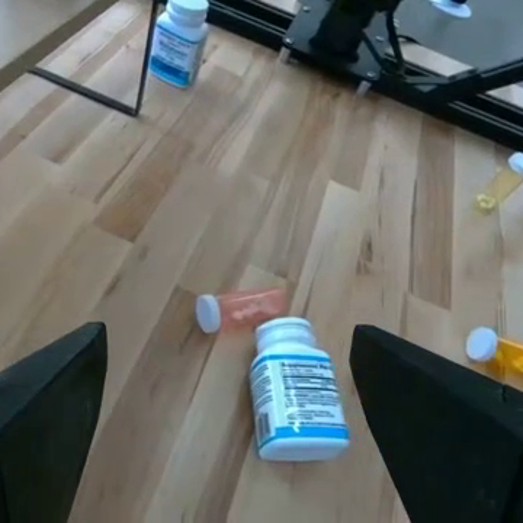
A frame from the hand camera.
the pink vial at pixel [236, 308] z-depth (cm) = 34.0
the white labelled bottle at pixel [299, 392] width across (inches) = 2.1
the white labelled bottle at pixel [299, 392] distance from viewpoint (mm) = 282
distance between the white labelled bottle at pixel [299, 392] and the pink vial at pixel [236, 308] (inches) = 3.2
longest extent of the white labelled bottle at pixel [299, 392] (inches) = 3.4
